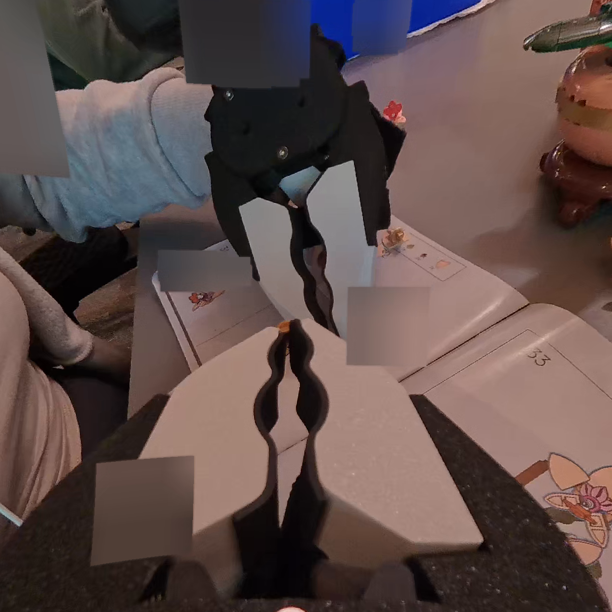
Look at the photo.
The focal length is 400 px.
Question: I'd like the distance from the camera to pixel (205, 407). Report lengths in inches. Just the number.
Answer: 3

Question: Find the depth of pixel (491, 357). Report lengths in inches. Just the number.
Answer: 8

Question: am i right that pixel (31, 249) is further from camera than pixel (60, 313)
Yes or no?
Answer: Yes.

